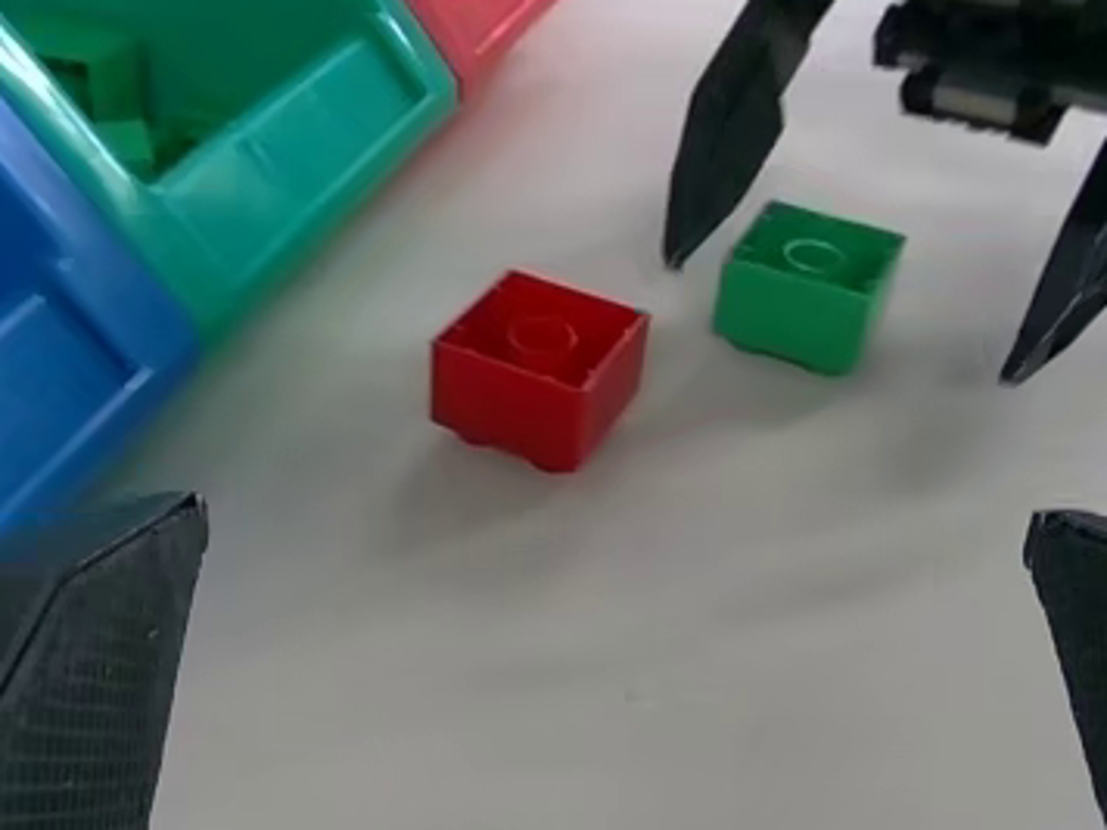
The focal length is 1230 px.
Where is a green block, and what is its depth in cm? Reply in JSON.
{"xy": [800, 293], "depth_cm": 23.6}
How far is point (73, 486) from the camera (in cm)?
16.7
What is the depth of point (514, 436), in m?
0.220
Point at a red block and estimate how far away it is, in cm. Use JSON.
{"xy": [539, 371], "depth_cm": 21.8}
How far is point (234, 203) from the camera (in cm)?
20.8
